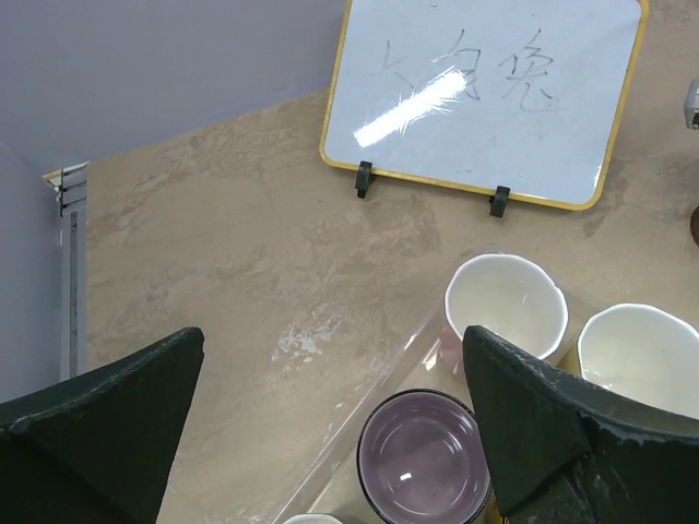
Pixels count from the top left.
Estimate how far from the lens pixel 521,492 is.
Approximately 99 millimetres.
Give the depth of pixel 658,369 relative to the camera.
Roughly 300 millimetres.
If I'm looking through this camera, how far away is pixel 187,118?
About 572 millimetres.
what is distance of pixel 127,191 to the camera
The depth is 537 millimetres.
